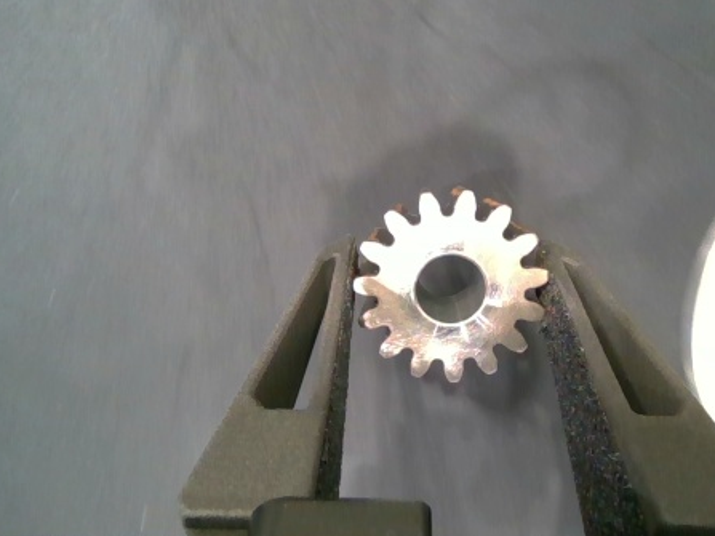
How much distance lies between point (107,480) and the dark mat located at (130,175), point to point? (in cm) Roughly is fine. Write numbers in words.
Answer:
Eleven centimetres.
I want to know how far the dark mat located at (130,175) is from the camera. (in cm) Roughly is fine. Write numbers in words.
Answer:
Seventeen centimetres.
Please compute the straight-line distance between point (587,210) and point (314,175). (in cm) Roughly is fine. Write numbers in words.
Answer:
Nine centimetres.
